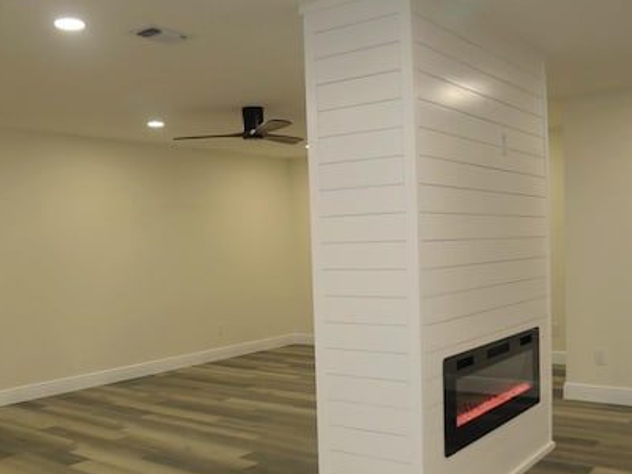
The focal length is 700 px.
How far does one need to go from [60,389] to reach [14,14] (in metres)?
4.43

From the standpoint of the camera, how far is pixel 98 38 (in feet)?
12.6

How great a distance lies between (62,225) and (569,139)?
4.81 m

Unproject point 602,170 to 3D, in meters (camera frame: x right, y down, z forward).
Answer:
(2.34, -0.54, 5.74)

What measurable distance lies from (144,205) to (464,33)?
500cm

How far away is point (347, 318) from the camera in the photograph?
11.0ft

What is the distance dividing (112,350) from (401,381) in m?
4.96

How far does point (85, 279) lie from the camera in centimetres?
719

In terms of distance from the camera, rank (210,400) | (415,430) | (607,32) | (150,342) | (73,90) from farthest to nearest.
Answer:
1. (150,342)
2. (210,400)
3. (73,90)
4. (607,32)
5. (415,430)

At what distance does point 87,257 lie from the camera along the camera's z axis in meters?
7.22

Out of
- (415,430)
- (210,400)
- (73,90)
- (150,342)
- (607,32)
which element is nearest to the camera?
(415,430)

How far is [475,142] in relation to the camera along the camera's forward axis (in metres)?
3.66

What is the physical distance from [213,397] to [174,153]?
120 inches

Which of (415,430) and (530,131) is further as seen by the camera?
(530,131)

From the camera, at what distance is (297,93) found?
5.47m

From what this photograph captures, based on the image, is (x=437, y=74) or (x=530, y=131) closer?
(x=437, y=74)

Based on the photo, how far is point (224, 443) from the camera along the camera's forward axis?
16.3ft

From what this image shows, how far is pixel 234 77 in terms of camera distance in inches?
192

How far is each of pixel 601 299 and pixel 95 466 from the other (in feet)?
13.5

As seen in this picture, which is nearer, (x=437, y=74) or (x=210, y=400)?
(x=437, y=74)

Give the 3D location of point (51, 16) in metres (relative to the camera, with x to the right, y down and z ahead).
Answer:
(-1.28, -1.07, 3.46)

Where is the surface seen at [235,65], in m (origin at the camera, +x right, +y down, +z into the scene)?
(-0.51, -1.09, 4.53)

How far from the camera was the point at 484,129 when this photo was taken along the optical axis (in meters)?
3.76
